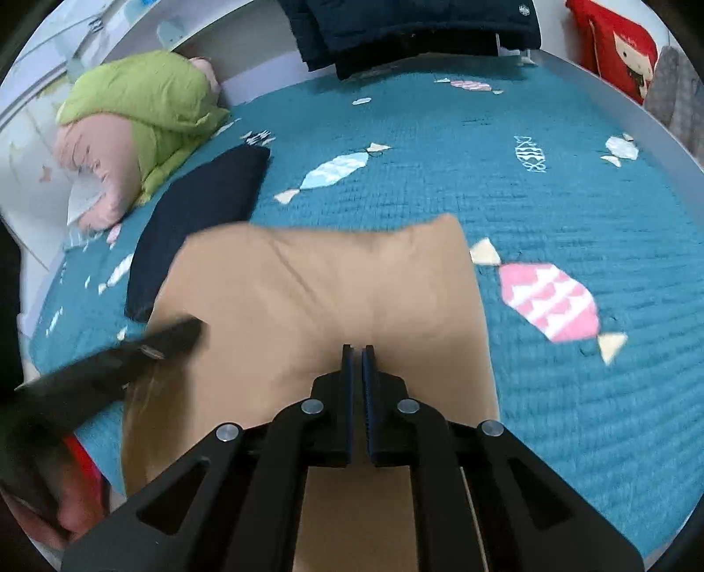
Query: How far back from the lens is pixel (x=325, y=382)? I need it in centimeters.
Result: Pixel (x=325, y=382) sits about 10 cm away.
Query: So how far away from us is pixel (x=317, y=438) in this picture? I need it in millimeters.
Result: I'd estimate 69 mm.
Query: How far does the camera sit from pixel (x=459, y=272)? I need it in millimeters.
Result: Close to 173 mm.
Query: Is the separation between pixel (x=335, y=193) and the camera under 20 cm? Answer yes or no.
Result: No.
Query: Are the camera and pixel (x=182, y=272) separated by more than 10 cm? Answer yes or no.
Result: Yes.
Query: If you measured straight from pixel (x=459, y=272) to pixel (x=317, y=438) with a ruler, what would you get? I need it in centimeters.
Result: Looks like 14 cm.
